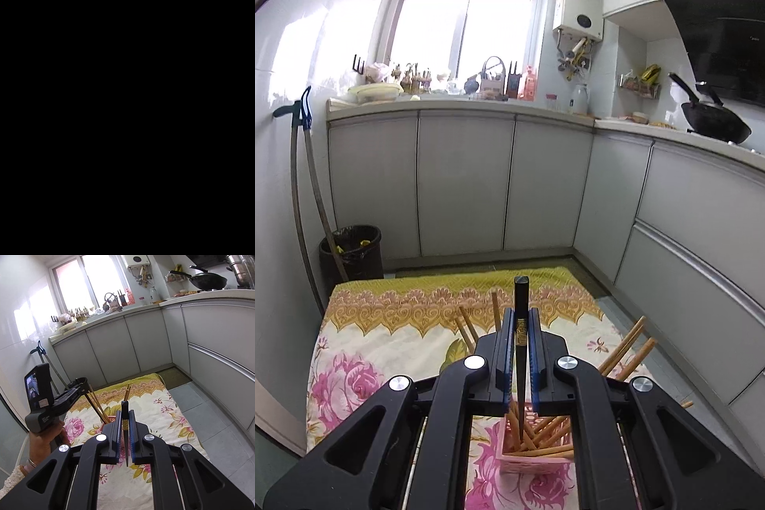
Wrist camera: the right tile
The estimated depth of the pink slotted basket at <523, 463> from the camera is 16.9cm.
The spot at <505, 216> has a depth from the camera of 111.4cm.
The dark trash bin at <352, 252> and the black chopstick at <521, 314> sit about 75.1cm from each other.
